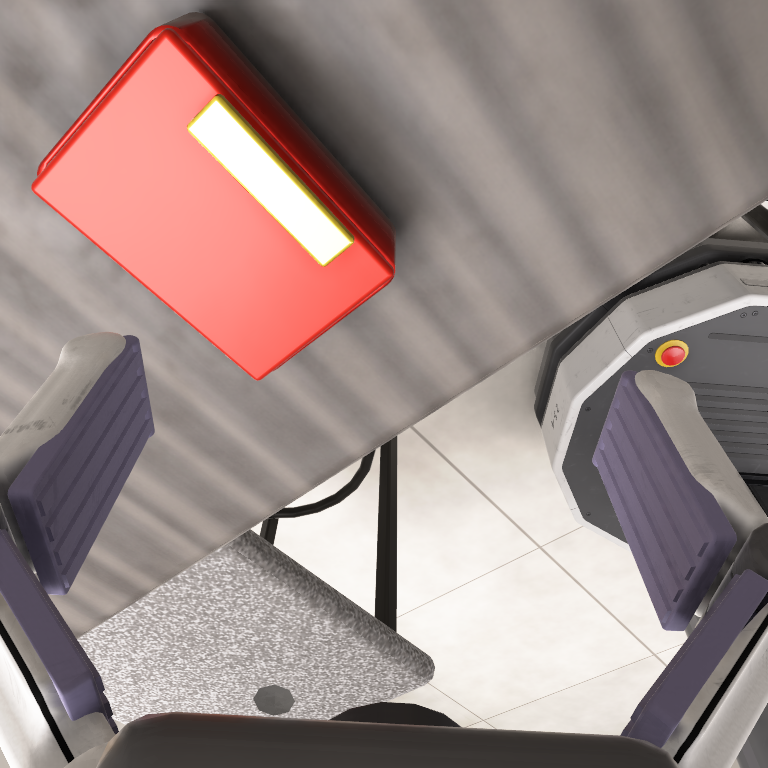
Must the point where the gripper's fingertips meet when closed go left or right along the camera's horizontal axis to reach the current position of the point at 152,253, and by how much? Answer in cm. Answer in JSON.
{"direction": "left", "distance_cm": 9.6}

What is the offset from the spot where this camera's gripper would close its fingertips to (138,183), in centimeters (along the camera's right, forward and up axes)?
(-9.5, 11.6, 8.1)

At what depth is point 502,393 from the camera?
4.321 ft

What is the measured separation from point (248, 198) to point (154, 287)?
2.35 inches

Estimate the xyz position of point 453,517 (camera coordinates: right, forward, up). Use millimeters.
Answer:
(165, 1534, -318)

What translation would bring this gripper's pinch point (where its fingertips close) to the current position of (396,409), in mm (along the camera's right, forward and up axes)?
(8, 245, -12)

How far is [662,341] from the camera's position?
3.089ft

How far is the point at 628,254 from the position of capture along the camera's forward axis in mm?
321

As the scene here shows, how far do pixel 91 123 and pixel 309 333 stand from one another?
0.117 meters

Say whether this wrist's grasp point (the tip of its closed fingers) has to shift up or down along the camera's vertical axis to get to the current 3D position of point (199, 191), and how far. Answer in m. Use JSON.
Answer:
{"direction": "up", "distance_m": 0.079}

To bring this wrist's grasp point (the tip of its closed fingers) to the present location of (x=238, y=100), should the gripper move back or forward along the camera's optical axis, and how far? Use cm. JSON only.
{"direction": "forward", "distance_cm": 10.2}

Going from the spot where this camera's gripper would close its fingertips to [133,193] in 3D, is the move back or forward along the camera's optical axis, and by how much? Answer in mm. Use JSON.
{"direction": "forward", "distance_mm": 118}

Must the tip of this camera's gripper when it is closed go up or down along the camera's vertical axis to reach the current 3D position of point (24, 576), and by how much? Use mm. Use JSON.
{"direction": "down", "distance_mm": 21}

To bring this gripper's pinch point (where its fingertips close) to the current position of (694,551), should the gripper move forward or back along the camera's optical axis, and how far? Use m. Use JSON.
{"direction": "back", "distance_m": 0.036}

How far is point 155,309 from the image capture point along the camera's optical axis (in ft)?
1.132

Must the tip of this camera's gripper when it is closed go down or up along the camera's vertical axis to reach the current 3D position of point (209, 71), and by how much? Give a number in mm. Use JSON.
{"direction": "up", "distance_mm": 115}

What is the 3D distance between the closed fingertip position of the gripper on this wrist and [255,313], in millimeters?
163

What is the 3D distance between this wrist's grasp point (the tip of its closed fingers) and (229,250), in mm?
158

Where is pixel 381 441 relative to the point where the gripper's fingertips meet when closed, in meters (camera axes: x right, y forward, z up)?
(-0.001, 0.263, -0.033)

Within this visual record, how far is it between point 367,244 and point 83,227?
0.380 ft
